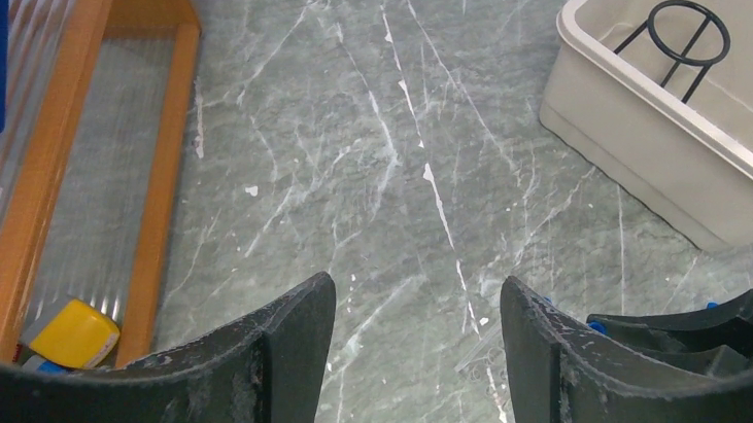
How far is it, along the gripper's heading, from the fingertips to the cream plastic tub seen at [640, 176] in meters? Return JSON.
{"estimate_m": 0.249}
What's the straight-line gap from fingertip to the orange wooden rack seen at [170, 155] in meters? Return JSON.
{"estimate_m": 0.374}
